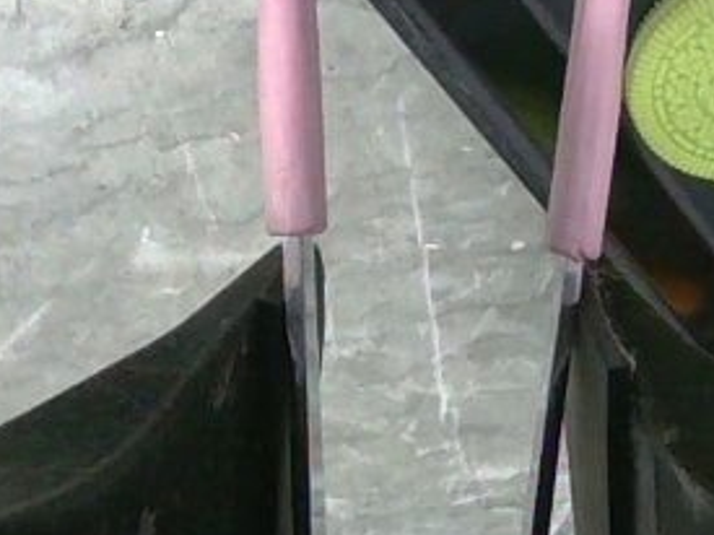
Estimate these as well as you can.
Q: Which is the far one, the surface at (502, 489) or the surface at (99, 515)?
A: The surface at (502, 489)
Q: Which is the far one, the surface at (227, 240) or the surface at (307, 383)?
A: The surface at (227, 240)
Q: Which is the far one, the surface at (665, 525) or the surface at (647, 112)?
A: The surface at (647, 112)
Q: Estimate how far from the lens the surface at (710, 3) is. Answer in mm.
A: 188 mm
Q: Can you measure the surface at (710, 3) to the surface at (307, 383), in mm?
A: 100 mm
